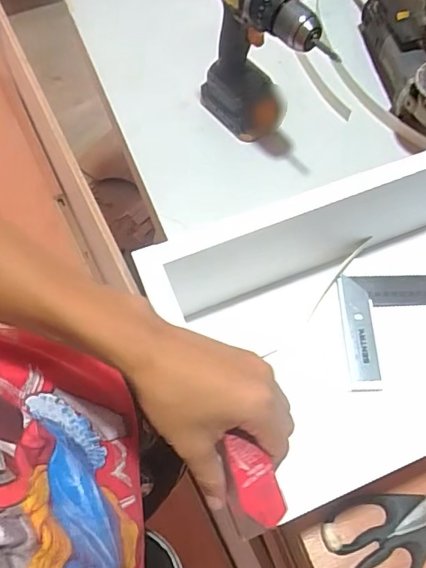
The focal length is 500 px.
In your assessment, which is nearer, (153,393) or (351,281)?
(153,393)

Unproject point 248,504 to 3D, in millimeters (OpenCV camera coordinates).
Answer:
(22, 139, 309)

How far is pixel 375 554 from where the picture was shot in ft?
1.57

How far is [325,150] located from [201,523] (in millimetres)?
841

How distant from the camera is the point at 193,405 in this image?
0.33 metres

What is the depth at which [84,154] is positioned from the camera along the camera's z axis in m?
1.76

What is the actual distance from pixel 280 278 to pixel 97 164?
4.240 ft

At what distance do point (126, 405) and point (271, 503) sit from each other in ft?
0.72

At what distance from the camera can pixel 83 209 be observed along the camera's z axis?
157.6 centimetres

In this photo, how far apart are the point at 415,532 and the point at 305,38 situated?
536 millimetres

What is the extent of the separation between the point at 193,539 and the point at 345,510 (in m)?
0.72

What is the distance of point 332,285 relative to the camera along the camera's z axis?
1.893ft

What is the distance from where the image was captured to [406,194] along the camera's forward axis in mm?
520

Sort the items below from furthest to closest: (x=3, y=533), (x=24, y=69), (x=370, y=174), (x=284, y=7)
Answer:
(x=24, y=69) > (x=284, y=7) > (x=370, y=174) > (x=3, y=533)

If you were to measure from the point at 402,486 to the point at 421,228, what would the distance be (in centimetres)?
31.5

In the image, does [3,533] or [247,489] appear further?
[247,489]

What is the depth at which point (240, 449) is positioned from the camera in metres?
0.34

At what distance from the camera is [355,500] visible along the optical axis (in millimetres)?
507

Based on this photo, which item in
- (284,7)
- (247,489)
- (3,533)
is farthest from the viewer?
(284,7)

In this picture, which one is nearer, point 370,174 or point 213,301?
point 370,174

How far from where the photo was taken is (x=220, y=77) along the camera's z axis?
73.7cm

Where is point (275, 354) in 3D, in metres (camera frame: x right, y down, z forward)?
(0.071, 0.079, 0.553)

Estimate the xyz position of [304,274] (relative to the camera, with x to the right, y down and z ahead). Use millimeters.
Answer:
(111, -12, 599)
